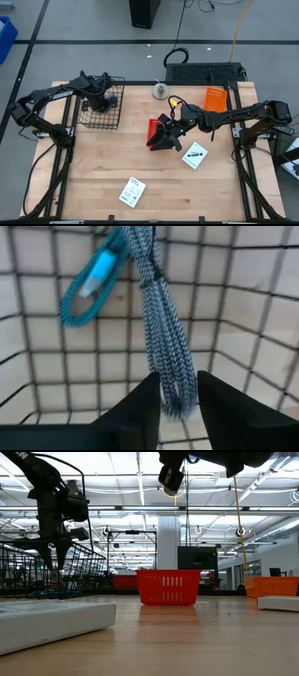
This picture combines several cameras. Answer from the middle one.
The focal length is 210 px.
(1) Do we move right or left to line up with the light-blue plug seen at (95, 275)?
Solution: left
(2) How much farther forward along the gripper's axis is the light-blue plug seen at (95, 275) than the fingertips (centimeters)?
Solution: 3.7
